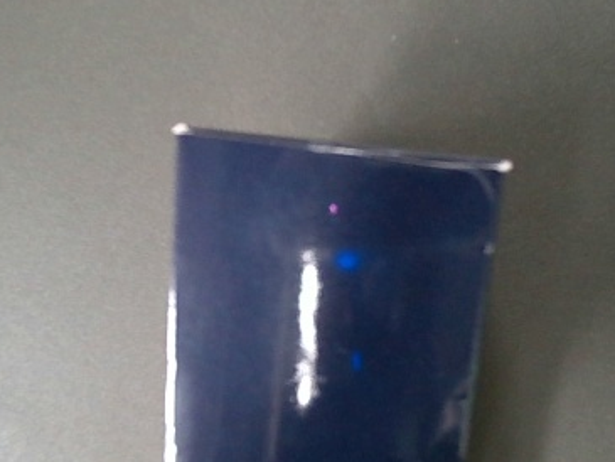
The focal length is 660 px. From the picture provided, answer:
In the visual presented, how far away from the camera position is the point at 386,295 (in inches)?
4.22

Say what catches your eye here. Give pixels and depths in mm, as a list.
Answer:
- cookie box (320,381): 111 mm

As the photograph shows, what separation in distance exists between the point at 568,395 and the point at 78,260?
0.150 m

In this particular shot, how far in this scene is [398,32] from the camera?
180 mm

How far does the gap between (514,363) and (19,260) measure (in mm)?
153

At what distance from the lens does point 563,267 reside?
17.7 cm

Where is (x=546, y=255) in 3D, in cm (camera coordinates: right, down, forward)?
(6.6, 0.7, 17.7)

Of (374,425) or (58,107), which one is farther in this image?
(58,107)

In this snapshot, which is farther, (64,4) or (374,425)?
(64,4)

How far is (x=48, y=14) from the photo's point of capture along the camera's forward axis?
196mm

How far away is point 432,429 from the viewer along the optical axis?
11.2cm

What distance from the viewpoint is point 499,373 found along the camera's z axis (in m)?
0.182

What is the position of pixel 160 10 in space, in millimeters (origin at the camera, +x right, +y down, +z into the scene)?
(-41, -62, 190)

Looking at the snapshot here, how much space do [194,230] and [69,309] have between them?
10.6 cm

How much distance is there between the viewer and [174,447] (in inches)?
4.76

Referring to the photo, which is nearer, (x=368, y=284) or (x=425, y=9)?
(x=368, y=284)

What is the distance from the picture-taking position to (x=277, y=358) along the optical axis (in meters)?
0.112

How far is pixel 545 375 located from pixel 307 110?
0.328ft
